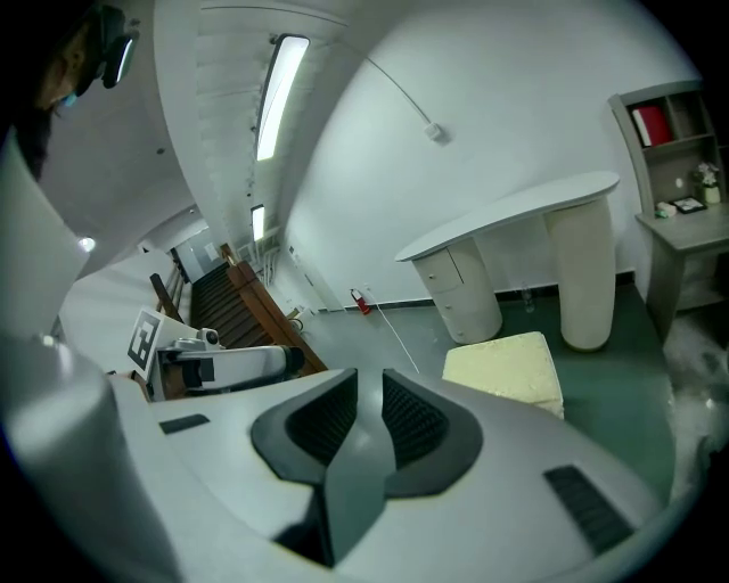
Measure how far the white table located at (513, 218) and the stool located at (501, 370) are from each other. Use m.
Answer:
0.53 m
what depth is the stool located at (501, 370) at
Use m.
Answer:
0.41 m
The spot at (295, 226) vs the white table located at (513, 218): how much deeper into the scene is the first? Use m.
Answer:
2.29 m
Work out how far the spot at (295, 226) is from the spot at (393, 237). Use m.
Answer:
1.99 m
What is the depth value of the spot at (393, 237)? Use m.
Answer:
1.63 m
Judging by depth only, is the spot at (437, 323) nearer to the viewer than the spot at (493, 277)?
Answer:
No
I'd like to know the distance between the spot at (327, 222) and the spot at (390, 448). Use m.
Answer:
2.34 m
